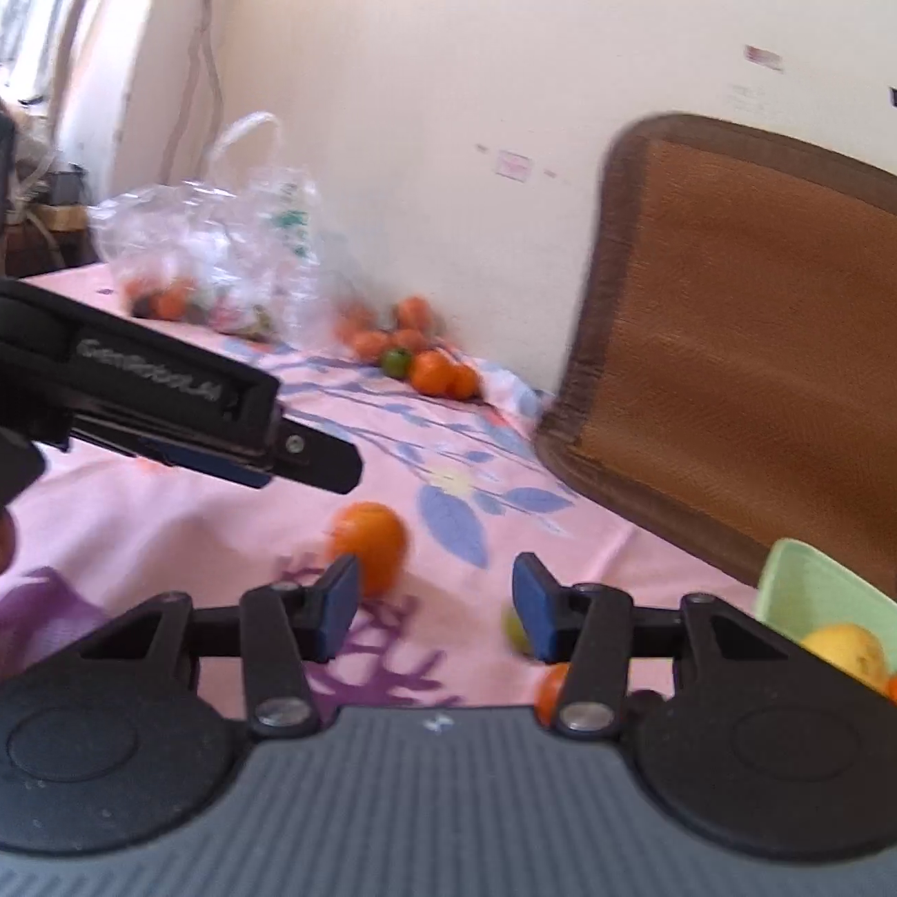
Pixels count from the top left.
Input: Which is the more faraway one, the light green bowl near (808, 593) or the yellow fruit near (846, 646)? Reply in plain English.
Output: The light green bowl, I'd say.
Input: how wide is the orange fruit near (432, 372), more than 2 centimeters?
Output: yes
Input: If I'm looking through this camera, how far away is the orange fruit near (432, 372)? Reply in plain English.
Output: Its depth is about 44.2 centimeters.
